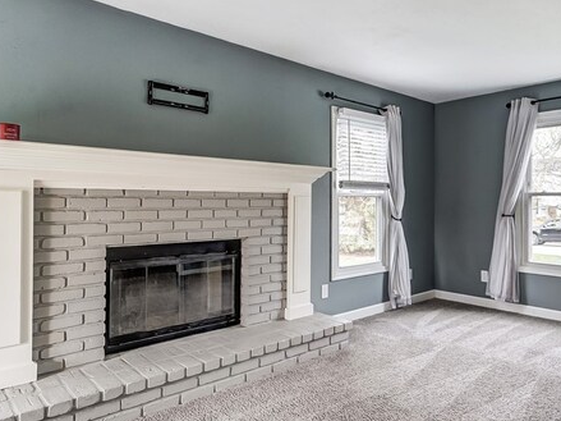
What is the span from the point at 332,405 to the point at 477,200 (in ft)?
10.9

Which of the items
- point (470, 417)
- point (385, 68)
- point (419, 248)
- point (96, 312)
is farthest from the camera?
point (419, 248)

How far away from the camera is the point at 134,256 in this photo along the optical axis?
302cm

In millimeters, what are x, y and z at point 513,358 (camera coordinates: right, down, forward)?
(1830, 1168, 3180)

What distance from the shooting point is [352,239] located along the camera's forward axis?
14.6 feet

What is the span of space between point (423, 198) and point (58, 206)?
3969 millimetres

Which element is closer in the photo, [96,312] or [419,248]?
[96,312]

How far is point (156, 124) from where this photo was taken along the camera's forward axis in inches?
124

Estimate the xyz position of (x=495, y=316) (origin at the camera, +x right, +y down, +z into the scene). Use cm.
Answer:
(230, 114, 435)

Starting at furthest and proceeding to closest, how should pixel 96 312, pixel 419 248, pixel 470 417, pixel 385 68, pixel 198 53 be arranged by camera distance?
pixel 419 248, pixel 385 68, pixel 198 53, pixel 96 312, pixel 470 417

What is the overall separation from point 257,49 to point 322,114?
89cm

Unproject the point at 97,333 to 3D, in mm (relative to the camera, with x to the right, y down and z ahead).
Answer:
(-1125, 765, 2830)

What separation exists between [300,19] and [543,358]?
10.4ft

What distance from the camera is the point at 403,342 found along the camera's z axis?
11.9 feet

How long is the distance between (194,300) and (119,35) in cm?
192

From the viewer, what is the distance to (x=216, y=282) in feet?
11.3

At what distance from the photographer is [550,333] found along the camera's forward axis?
375cm

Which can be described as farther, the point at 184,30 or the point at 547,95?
the point at 547,95

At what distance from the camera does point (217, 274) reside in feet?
11.4

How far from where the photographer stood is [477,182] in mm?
4840

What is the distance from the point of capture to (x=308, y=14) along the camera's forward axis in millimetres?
2897

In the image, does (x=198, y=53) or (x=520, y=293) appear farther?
(x=520, y=293)

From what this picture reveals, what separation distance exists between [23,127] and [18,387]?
4.74 ft
